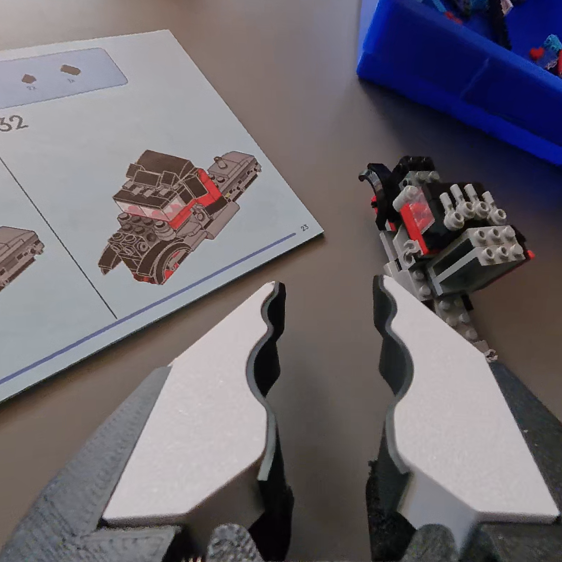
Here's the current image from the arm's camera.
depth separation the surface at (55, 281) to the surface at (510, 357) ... 38 mm.
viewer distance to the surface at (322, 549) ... 127 mm.
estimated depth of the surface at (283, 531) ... 126 mm.
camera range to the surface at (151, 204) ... 172 mm.
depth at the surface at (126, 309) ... 149 mm.
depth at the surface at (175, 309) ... 154 mm.
